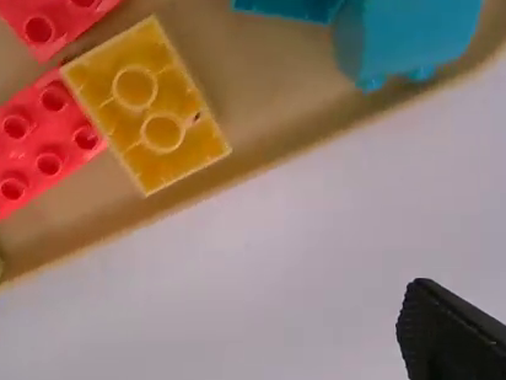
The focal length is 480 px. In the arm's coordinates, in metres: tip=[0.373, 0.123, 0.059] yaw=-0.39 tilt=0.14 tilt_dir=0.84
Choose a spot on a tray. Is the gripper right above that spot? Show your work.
Tray: pixel (284, 75)
Going straight down, the gripper lands at: (188, 179)
Gap right in the image ≈ 0.034 m
Gap up in the image ≈ 0.029 m
Image right, in the arm's axes = (cos(yaw), sin(yaw)) = (cos(-0.39), sin(-0.39)) = (0.925, -0.380)
Image up, in the arm's axes = (-sin(yaw), cos(yaw)) = (0.380, 0.925)
Move = gap right * image right + gap up * image up = 0.034 * (0.925, -0.380) + 0.029 * (0.380, 0.925) = (0.042, 0.014) m
Target = tip + move = (0.373, 0.123) + (0.042, 0.014) = (0.415, 0.137) m
Length of the move = sqrt(0.042^2 + 0.014^2) = 0.044 m
Lined up (within 0.02 m)? 0.044 >= 0.02, so no
